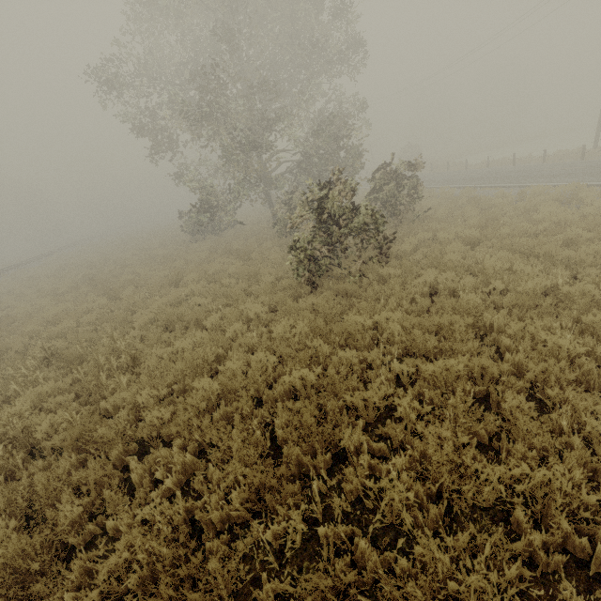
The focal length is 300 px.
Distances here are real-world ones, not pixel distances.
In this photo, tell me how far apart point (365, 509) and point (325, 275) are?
751cm

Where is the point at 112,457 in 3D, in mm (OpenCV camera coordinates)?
(-2964, 2476, 4730)

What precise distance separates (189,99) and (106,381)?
68.9 feet

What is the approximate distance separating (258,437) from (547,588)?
326 cm

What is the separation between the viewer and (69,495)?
410cm

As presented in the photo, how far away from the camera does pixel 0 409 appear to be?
5738mm

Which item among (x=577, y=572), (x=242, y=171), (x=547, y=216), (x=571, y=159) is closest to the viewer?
(x=577, y=572)

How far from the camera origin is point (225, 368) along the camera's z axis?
5906 mm

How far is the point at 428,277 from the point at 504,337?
2718 millimetres

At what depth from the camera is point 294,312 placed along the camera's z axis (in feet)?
25.0

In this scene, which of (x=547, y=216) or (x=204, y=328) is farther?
(x=547, y=216)

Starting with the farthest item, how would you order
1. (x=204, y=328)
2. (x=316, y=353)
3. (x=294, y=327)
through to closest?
(x=204, y=328)
(x=294, y=327)
(x=316, y=353)

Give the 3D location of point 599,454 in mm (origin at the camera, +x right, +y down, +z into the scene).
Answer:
(3377, 1744, 3393)

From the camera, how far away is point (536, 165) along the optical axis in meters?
21.5

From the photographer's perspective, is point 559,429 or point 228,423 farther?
point 228,423

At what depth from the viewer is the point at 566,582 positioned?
2.52 metres

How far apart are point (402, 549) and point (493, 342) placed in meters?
4.01

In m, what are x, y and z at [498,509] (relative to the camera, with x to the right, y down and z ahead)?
(2.10, 2.22, 3.19)

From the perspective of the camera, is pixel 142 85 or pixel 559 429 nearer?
pixel 559 429

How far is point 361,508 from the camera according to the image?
348 cm

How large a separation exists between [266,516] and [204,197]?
1564 cm

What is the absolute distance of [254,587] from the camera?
3012mm

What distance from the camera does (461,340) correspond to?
5.48 m
